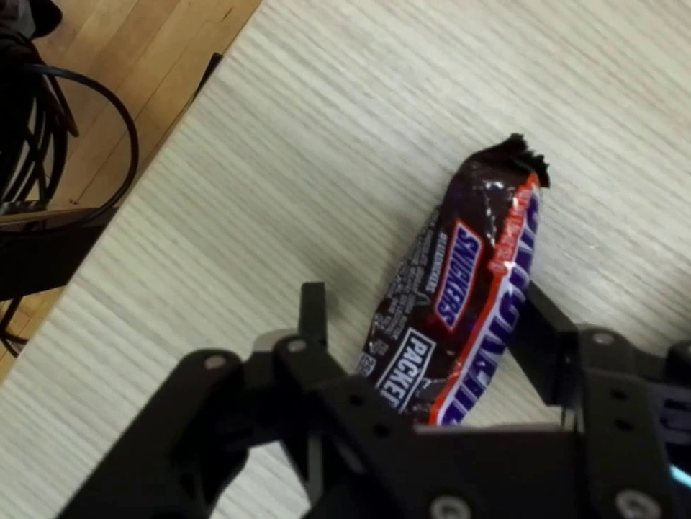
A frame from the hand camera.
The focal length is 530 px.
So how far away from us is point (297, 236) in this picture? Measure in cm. 17.6
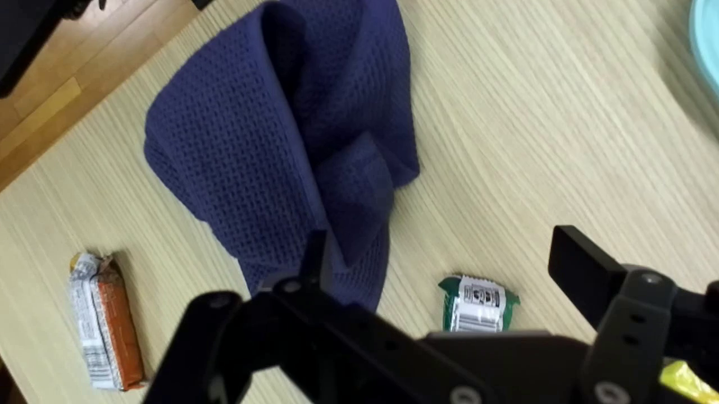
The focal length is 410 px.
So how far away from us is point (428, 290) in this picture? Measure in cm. 29.7
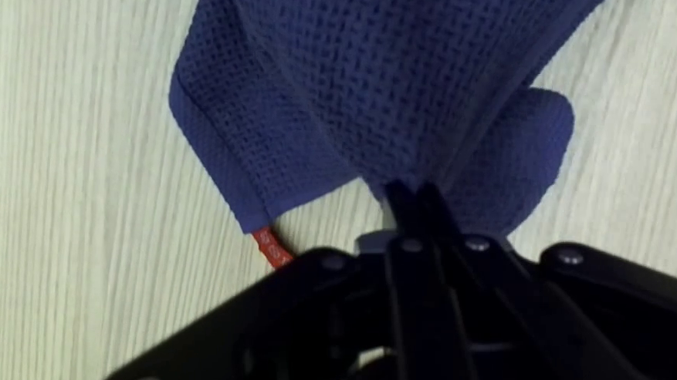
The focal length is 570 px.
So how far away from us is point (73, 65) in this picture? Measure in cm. 29.5
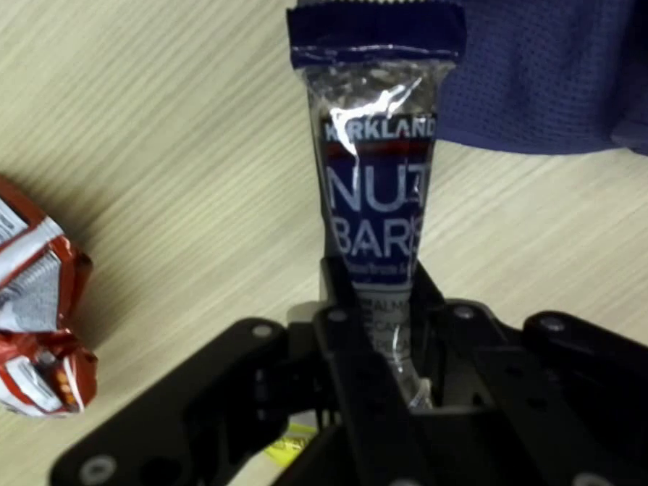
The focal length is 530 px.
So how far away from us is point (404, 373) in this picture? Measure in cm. 15.1
